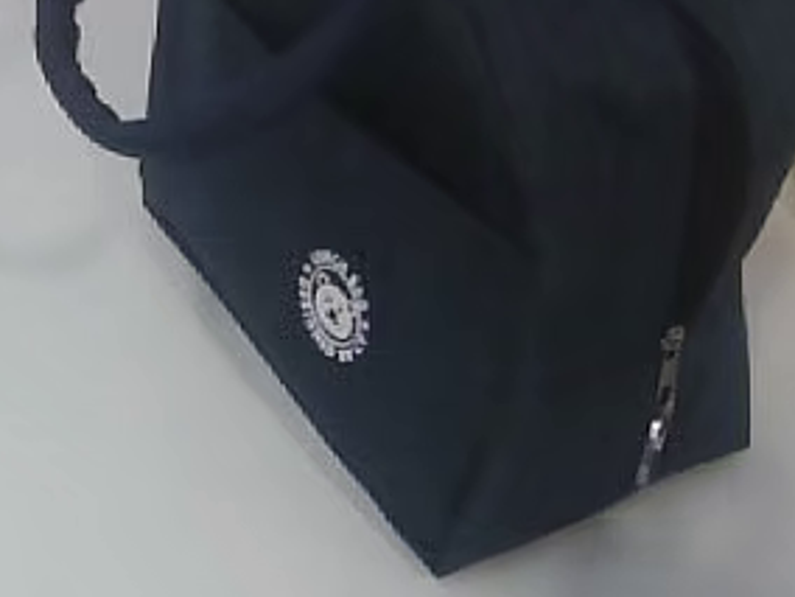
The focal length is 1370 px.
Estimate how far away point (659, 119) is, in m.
0.274
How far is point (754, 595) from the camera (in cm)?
38.0
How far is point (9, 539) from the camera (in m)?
0.375
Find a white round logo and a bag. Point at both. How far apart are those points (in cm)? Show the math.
White round logo: pixel (331, 298), depth ≈ 35.1 cm
Bag: pixel (494, 65), depth ≈ 26.9 cm
Offset across the image ≈ 4.7 cm
Depth offset = 35.1 − 26.9 = 8.2 cm
Total distance = √(offset across the image² + depth offset²) = √(4.7² + 8.2²) = 9.5 cm
